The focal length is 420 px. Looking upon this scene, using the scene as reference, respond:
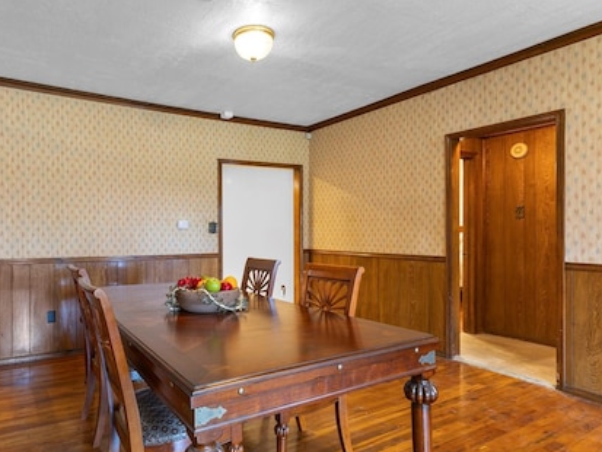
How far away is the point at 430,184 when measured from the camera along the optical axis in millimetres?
4240

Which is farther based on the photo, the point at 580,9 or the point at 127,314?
the point at 580,9

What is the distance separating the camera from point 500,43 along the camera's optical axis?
339cm

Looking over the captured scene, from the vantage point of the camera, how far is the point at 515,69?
365 cm

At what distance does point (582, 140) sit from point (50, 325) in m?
4.49

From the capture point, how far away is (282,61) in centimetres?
349

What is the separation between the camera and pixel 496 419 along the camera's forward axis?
2.77 m

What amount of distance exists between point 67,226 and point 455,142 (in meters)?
3.67

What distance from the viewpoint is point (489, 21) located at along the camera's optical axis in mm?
3026

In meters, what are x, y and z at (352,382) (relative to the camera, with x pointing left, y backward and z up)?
(-0.16, -1.47, -0.53)

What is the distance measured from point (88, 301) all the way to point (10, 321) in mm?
2559

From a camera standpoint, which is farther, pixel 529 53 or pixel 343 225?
pixel 343 225

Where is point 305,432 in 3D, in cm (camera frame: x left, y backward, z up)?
(-1, -244, -119)

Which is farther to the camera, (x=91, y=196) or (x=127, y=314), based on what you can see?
(x=91, y=196)

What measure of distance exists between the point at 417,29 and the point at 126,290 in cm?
263

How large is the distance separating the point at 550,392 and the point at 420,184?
1.99 m

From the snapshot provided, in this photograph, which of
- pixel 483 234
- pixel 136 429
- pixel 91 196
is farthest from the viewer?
pixel 483 234

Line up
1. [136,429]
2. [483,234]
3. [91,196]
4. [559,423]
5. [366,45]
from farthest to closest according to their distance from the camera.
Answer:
[483,234]
[91,196]
[366,45]
[559,423]
[136,429]

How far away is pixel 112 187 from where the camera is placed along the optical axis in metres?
4.02

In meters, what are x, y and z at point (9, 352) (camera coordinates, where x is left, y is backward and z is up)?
(2.58, -3.38, -1.12)

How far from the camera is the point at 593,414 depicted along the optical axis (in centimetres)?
295

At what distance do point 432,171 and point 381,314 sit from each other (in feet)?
5.18

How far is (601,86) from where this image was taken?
3.22 meters
